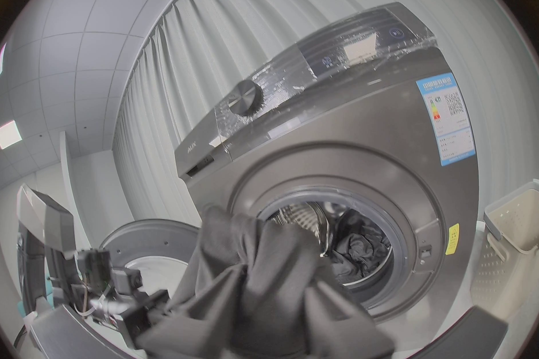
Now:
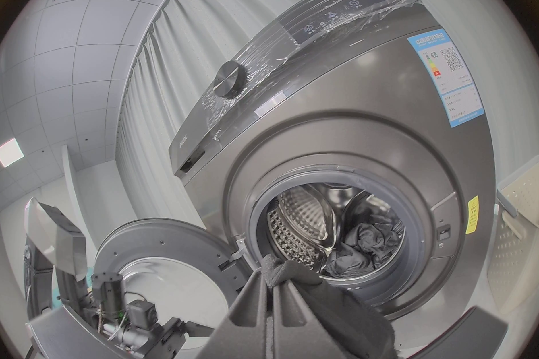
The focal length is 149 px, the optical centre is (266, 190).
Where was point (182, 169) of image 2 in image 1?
[188, 173]
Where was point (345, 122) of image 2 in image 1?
[348, 153]
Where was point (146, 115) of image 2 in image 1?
[147, 108]
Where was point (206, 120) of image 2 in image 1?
[217, 131]
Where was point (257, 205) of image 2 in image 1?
[260, 215]
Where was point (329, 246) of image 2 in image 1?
[321, 252]
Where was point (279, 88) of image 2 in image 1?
[293, 115]
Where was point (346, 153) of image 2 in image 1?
[345, 179]
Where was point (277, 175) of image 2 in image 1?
[282, 191]
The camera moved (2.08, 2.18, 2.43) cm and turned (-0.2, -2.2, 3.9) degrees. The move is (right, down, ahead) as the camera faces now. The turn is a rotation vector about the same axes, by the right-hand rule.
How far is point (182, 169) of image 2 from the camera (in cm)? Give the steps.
In image 1: (188, 173)
Lens distortion: too large to triangulate
Depth by eye ≈ 35.1 cm
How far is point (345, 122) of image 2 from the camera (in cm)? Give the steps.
In image 1: (348, 153)
Lens distortion: too large to triangulate
Depth by eye ≈ 15.6 cm
